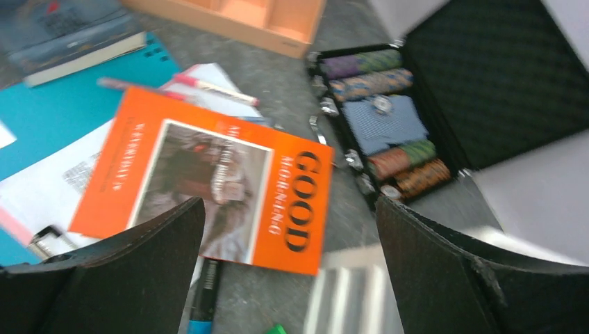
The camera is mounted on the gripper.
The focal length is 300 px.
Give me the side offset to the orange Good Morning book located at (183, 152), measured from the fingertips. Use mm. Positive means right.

-127

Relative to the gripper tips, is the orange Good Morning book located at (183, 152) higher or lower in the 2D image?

higher

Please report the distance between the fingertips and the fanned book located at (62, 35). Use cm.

40.4

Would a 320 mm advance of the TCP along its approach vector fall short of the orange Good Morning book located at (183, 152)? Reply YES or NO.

NO

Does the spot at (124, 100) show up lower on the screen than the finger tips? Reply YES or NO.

NO

